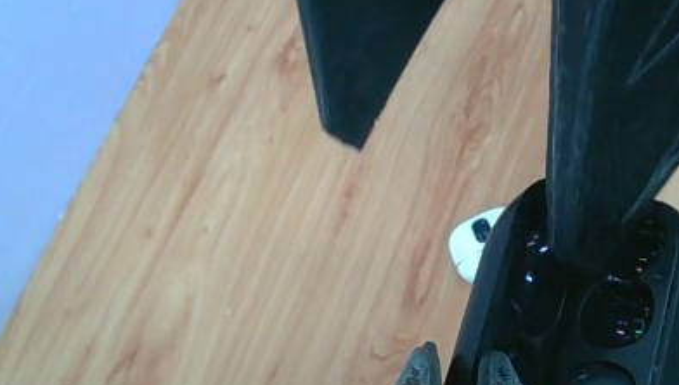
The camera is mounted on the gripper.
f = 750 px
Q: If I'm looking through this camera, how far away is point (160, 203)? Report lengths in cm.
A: 65.7 centimeters.
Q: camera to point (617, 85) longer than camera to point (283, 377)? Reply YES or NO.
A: NO.
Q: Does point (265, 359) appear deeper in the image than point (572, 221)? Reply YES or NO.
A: YES.
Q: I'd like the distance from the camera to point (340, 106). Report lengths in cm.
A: 21.3 centimeters.
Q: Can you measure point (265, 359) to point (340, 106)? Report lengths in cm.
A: 36.4 centimeters.
